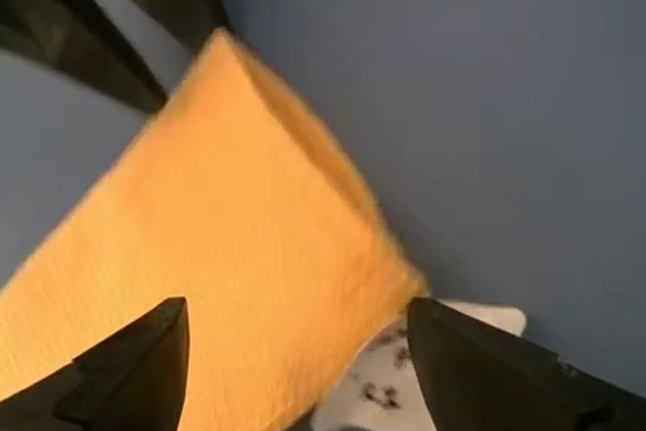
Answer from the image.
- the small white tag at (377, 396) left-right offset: right: 2 cm
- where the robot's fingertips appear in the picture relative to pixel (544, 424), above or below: above
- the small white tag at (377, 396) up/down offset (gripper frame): down: 2 cm
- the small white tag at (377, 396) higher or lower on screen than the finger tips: lower
